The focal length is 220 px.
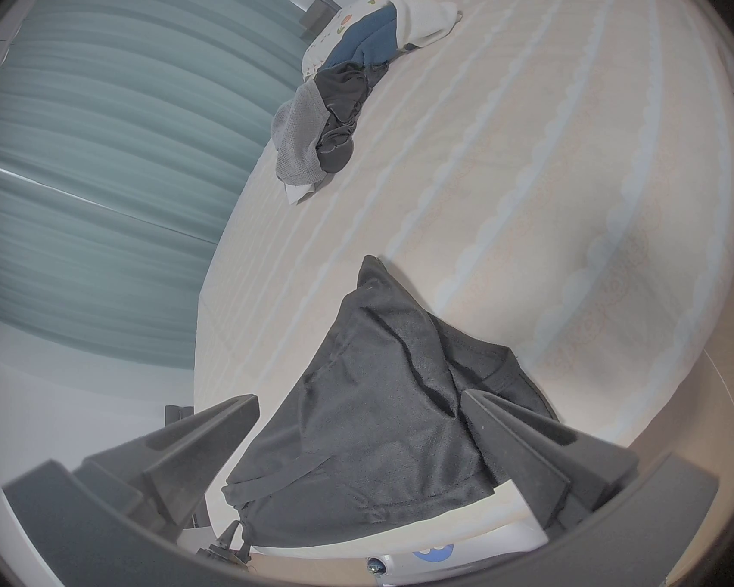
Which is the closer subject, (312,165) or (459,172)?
(459,172)

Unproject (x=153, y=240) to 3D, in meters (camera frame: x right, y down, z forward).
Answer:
(-1.506, -0.368, 1.144)

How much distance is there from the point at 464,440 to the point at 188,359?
2723 millimetres

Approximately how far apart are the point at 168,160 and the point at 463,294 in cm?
170.5

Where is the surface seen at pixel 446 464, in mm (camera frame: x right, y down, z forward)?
(55, 116, 125)

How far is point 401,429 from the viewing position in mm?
152

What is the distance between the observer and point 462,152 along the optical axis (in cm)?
18.6

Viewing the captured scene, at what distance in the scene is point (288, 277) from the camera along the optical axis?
0.37m

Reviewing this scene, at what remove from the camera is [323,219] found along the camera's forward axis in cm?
32.9

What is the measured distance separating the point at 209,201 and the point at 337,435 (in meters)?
1.65

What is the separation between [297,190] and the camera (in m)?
0.37

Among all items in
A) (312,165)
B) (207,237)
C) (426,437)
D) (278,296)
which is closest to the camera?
(426,437)

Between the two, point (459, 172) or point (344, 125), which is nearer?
point (459, 172)

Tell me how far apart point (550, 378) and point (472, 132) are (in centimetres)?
22.3

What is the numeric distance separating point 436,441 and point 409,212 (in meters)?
0.20

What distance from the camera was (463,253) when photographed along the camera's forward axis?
0.558 feet

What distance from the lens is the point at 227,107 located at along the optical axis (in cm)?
92.4

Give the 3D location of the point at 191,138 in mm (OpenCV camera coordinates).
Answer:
(-1047, -935, 927)

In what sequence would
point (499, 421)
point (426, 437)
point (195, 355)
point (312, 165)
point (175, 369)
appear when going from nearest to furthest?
point (499, 421), point (426, 437), point (312, 165), point (195, 355), point (175, 369)

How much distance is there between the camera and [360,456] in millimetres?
169

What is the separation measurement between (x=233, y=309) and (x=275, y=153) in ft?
2.00

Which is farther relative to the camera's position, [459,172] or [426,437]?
[459,172]

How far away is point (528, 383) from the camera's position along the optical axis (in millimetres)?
116
